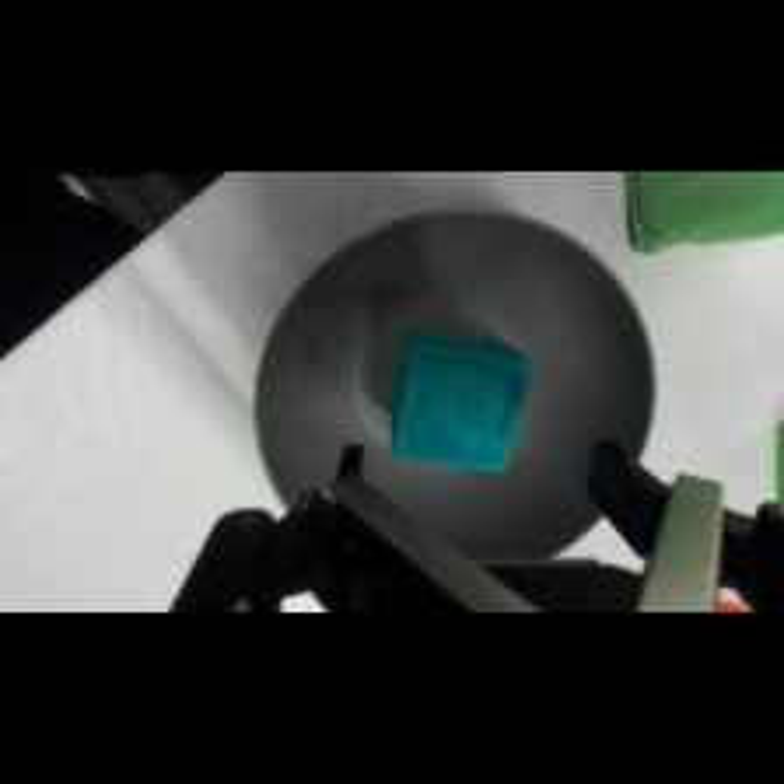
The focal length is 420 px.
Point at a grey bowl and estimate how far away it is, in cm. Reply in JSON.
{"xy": [334, 299], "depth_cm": 19.8}
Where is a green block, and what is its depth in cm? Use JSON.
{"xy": [701, 211], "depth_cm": 19.6}
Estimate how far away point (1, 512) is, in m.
0.26
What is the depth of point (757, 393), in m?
0.25
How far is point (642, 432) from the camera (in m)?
0.19
